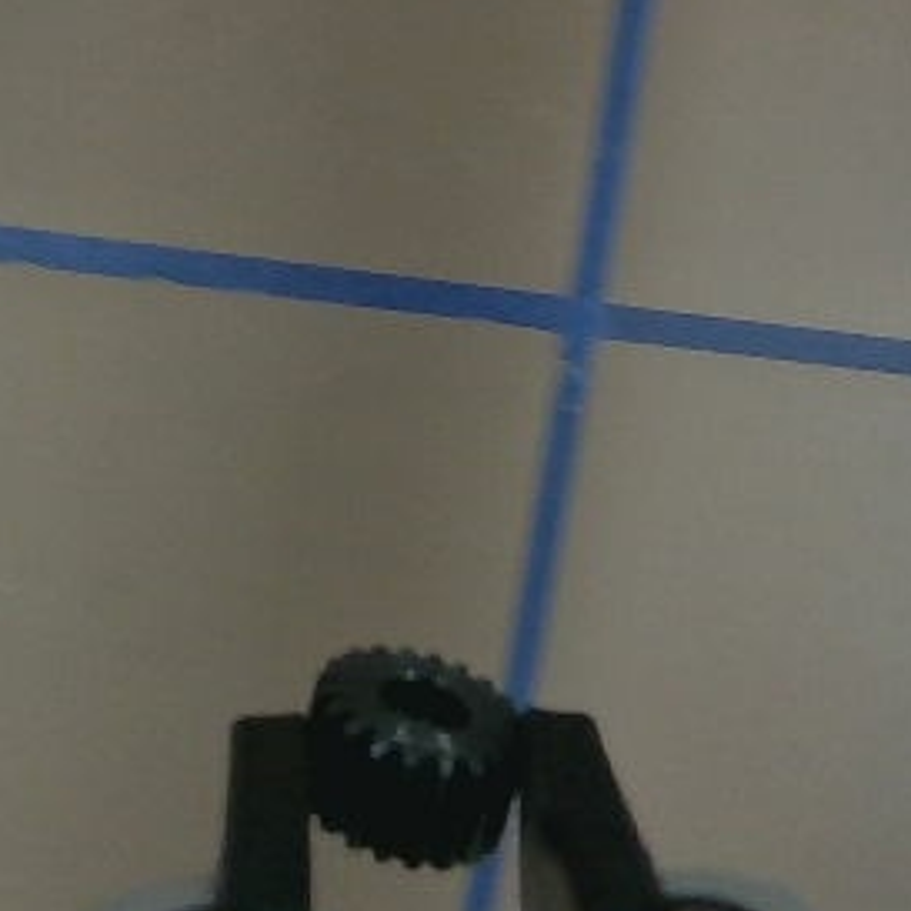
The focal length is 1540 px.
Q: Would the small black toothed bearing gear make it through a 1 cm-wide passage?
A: No
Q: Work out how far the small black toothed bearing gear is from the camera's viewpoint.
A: 15 cm
